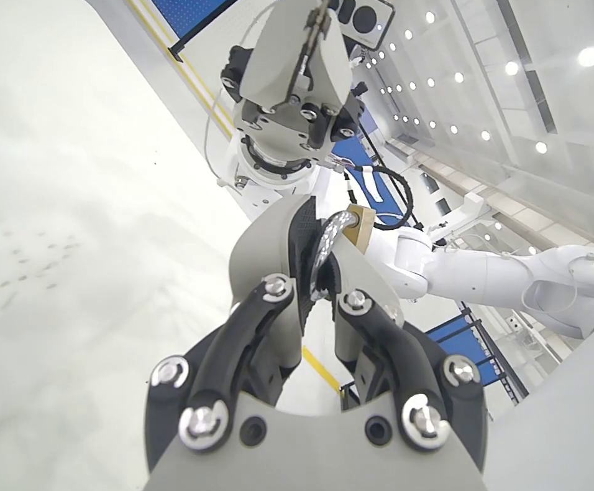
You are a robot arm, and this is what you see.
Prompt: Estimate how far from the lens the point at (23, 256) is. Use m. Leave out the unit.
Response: 0.260

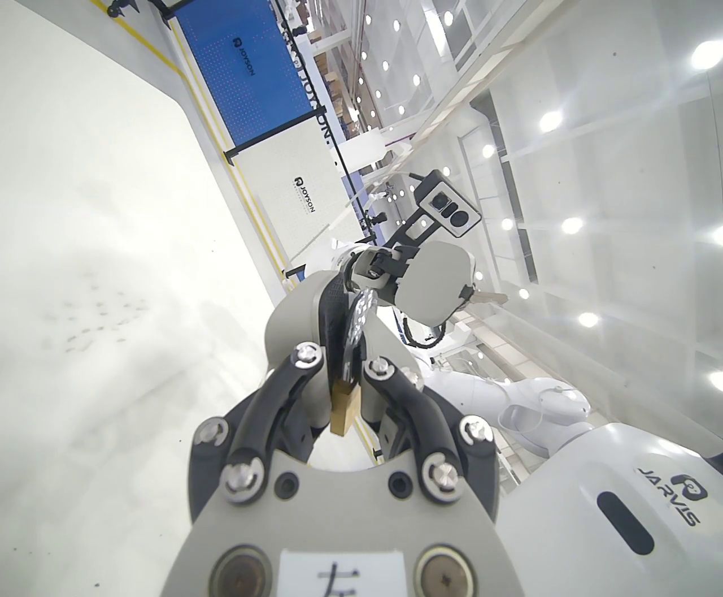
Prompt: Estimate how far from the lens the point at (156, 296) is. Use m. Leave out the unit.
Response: 0.325

